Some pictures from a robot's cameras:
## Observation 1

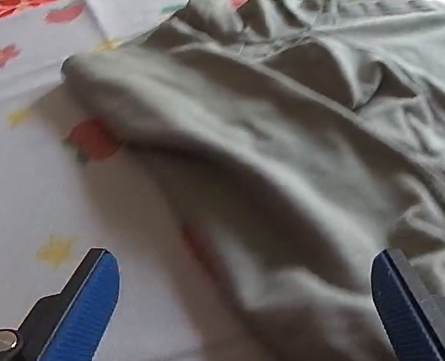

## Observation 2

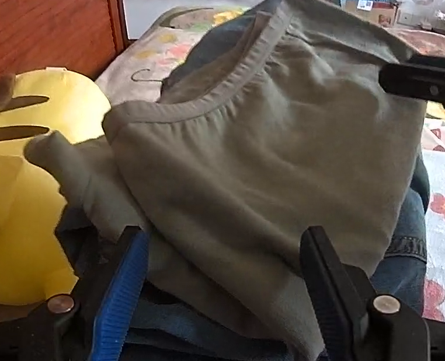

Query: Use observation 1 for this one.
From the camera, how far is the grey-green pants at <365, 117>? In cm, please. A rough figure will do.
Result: 22
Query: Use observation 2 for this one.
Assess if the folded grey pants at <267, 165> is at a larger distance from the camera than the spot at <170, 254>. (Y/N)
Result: Y
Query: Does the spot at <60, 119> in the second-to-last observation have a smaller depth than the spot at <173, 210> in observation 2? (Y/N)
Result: N
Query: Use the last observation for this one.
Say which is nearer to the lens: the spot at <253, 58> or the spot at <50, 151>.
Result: spot at <50, 151>
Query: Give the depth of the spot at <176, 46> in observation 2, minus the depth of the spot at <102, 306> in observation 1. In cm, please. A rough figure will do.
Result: 80
